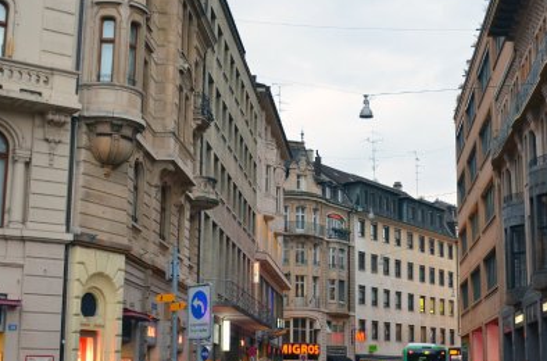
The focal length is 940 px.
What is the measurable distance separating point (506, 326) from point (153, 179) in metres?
22.9

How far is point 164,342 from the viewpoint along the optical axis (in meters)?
37.3

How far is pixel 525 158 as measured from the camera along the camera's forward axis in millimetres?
40775

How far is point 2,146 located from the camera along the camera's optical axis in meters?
28.0

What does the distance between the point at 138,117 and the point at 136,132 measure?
573 mm

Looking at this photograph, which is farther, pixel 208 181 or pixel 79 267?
pixel 208 181

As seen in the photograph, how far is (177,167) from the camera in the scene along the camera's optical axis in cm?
3579

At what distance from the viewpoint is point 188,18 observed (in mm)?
40592

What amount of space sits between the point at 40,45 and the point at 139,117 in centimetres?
358

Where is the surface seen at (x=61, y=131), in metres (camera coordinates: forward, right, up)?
(28.73, -6.23, 1.45)

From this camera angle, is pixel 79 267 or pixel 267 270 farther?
pixel 267 270

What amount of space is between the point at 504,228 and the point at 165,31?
19760 millimetres

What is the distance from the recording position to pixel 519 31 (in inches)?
1661

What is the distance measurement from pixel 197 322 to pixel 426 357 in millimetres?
35080

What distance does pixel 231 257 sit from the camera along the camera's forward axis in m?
54.6

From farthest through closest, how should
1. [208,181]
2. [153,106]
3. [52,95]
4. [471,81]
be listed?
1. [471,81]
2. [208,181]
3. [153,106]
4. [52,95]

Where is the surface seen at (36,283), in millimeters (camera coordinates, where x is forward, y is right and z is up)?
(27564, -6685, -2949)

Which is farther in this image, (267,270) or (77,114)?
(267,270)

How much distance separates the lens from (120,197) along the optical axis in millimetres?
30452

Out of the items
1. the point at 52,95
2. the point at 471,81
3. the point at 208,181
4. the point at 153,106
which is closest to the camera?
the point at 52,95

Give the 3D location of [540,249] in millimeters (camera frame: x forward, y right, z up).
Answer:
(36505, 10592, -2730)

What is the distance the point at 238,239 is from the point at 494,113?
1713 centimetres

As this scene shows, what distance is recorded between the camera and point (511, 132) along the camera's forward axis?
4281cm
